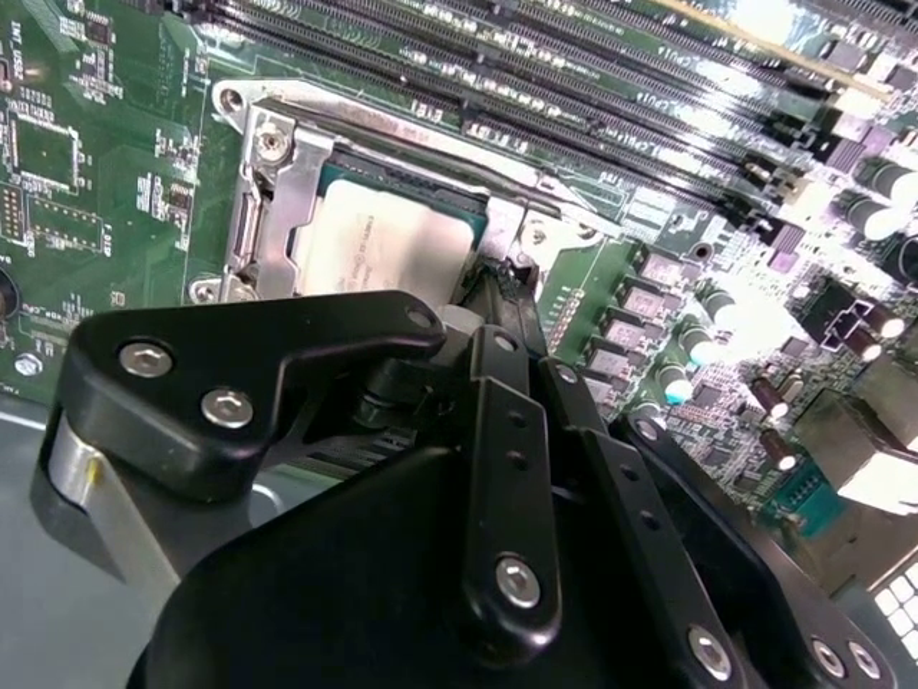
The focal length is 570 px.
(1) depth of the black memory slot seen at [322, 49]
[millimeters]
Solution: 129 millimetres.
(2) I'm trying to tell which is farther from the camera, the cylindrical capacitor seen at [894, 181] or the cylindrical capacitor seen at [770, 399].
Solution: The cylindrical capacitor seen at [770, 399].
